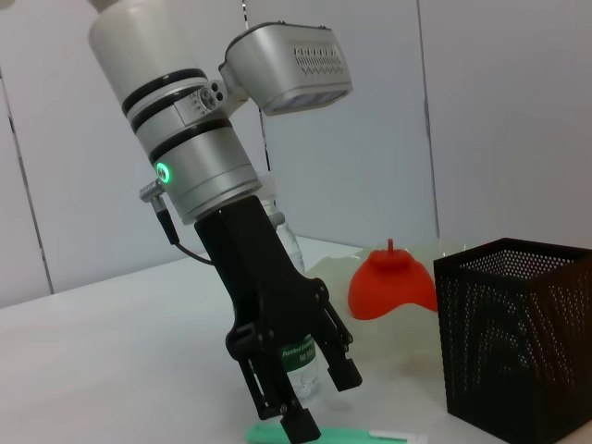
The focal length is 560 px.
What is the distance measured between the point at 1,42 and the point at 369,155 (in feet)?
1.773

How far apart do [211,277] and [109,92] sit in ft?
1.084

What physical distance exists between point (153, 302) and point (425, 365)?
1.341 ft

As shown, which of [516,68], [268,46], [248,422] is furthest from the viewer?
[516,68]

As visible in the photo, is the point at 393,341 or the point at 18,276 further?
the point at 18,276

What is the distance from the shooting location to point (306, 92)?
30.9 cm

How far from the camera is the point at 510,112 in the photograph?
1.969 feet

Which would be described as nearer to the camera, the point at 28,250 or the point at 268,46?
the point at 268,46

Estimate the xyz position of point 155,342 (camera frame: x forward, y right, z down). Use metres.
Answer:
(0.598, -0.156, 0.127)

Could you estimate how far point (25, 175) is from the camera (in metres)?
0.831

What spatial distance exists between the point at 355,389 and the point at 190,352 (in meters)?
0.195

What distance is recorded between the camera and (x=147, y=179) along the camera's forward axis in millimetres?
926

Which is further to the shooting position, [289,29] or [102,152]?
[102,152]

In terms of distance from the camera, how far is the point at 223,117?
13.25 inches

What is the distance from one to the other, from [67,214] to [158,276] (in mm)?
168

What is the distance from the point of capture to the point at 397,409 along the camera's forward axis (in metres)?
0.404

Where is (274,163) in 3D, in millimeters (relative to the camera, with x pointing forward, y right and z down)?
(1022, -51, -110)

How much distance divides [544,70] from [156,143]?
1.350ft

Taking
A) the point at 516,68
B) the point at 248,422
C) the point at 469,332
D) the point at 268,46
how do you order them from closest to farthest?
1. the point at 268,46
2. the point at 469,332
3. the point at 248,422
4. the point at 516,68

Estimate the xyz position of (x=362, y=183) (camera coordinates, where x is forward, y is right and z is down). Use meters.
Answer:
(0.831, 0.089, -0.059)

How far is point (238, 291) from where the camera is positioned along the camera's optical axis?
1.081 ft

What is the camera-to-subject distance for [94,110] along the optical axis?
86.8 cm

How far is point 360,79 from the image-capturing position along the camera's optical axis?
777 millimetres
